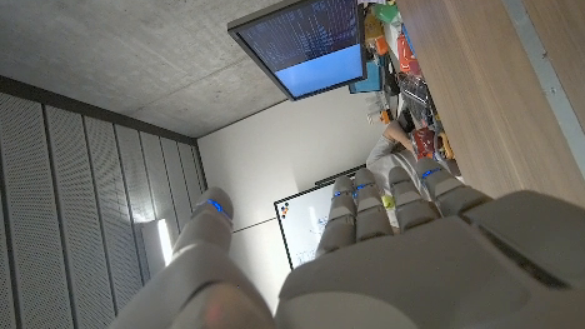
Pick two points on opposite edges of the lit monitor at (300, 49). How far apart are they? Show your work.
True span ≈ 36.8 cm
Opposite edges: (258, 64), (362, 29)
Span in pixels = √((362 − 258)² + (64 − 29)²) = 110 px
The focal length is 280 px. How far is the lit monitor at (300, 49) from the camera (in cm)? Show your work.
Distance from the camera = focal length × true span / span in pixels = 280 × 36.8 / 110 = 93.7 cm
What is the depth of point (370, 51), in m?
1.518
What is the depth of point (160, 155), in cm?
212.6
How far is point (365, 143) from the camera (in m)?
2.220
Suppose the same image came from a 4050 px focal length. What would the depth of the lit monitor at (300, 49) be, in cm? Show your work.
Distance from the camera = focal length × true span / span in pixels = 4050 × 36.8 / 110 = 1354.9 cm
